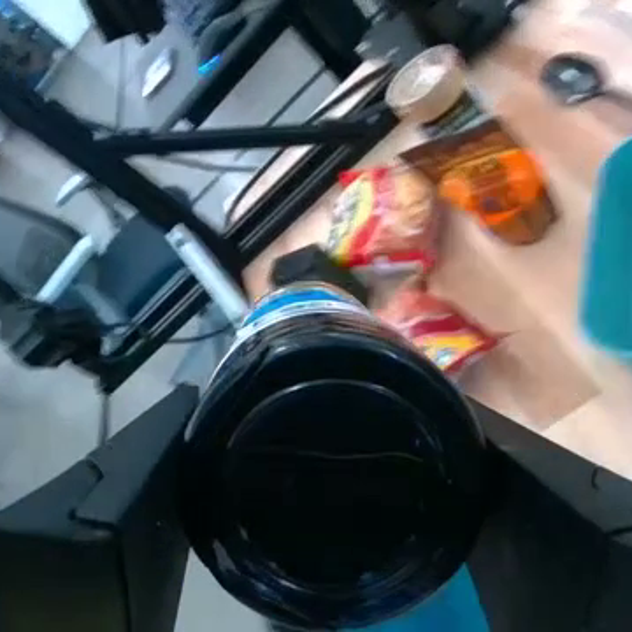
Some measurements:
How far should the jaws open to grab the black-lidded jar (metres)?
0.045
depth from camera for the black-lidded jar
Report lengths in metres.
0.080
